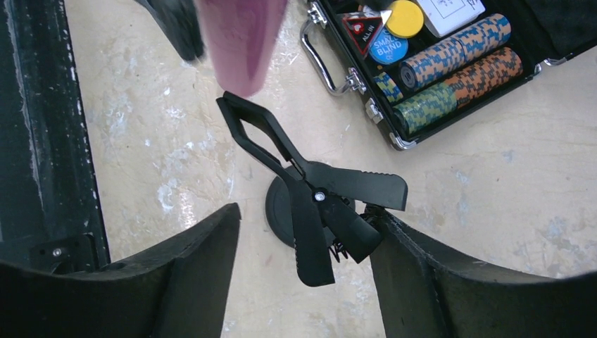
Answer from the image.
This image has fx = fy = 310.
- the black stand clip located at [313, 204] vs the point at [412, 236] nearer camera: point at [412, 236]
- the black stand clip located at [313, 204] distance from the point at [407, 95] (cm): 28.2
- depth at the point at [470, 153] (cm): 39.5
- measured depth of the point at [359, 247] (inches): 5.6
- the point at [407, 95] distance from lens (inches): 14.9
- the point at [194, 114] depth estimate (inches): 15.3
